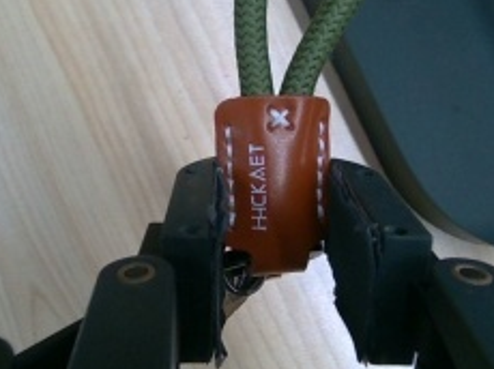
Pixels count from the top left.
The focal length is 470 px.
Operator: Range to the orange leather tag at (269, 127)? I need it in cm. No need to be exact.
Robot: 9 cm
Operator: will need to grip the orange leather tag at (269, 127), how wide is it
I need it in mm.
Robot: 20 mm
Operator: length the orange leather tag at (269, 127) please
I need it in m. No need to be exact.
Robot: 0.04 m
